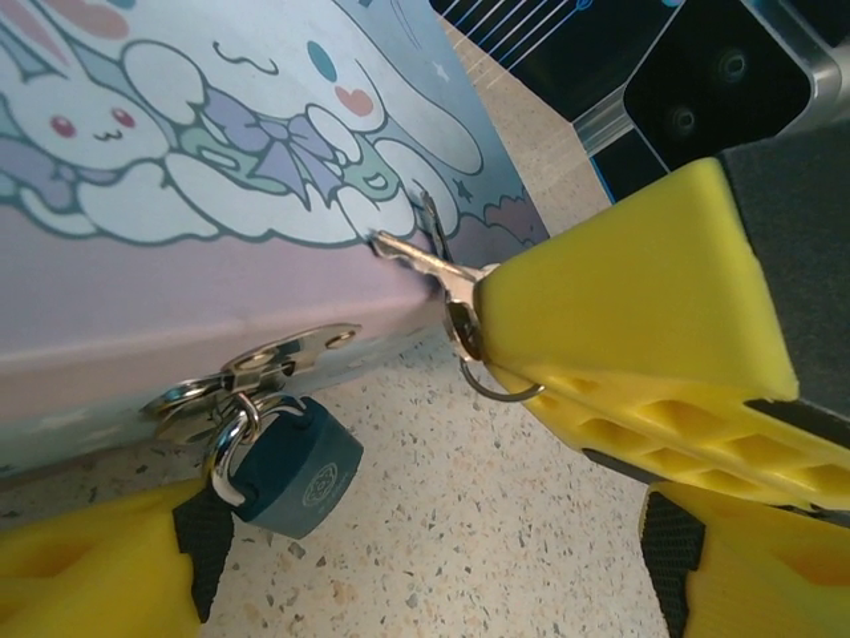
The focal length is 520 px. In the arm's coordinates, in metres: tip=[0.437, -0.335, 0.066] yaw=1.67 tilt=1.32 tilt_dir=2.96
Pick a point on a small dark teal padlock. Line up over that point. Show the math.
Small dark teal padlock: at (290, 465)
Where the gripper would land: (431, 508)
Error right in the image ≈ -0.021 m
Error up in the image ≈ 0.006 m
Image right, in the arm's axes = (cos(yaw), sin(yaw)) = (cos(1.67), sin(1.67)) = (-0.099, 0.995)
Image up, in the arm's axes = (-sin(yaw), cos(yaw)) = (-0.995, -0.099)
Move = error right × image right + error up × image up = -0.021 × (-0.099, 0.995) + 0.006 × (-0.995, -0.099) = (-0.004, -0.021) m
New position = tip + move = (0.437, -0.335) + (-0.004, -0.021) = (0.433, -0.356) m
Length of the move = √((-0.004)² + (-0.021)²) = 0.021 m
Lined up already (within 0.02 m)? 0.021 ≥ 0.02, so no
